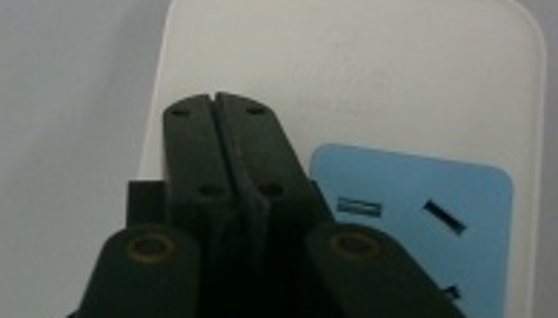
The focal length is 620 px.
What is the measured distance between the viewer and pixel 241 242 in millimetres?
79

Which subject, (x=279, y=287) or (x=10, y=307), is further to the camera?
(x=10, y=307)

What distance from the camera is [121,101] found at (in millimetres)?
148

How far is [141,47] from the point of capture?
15.0 centimetres

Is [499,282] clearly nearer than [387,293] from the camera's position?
No

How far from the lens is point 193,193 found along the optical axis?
7.8cm

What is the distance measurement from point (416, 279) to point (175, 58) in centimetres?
6.7

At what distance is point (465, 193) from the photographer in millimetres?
116

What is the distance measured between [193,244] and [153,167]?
0.03 metres

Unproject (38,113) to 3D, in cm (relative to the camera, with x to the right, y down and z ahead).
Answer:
(-6.0, -1.1, 14.7)

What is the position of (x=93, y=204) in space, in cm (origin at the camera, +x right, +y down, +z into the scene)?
(-4.4, 1.1, 14.5)

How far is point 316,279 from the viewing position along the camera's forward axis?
71mm

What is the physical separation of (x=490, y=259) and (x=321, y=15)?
0.05 m

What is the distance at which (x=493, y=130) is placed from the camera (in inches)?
4.63

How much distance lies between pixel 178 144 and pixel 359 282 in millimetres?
32

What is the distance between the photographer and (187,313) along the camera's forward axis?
0.06 m

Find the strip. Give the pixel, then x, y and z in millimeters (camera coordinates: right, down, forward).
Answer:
[416,73], at (24, -16, 119)

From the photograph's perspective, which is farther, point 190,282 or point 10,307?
point 10,307
